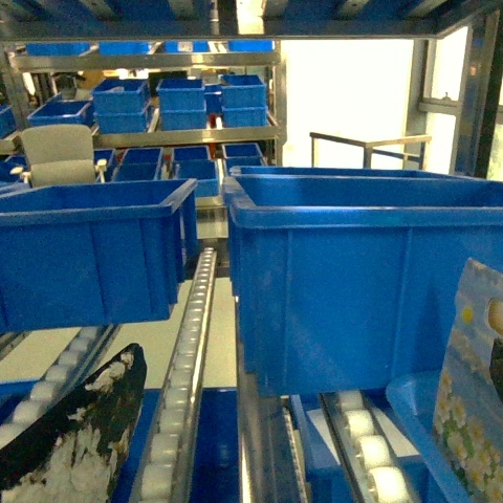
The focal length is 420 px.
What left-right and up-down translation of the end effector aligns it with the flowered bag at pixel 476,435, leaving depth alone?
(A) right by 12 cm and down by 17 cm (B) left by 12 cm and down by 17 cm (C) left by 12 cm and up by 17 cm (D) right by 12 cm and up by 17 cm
(A) right by 12 cm and down by 17 cm
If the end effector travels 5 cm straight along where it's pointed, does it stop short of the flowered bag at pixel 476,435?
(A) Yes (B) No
(A) Yes
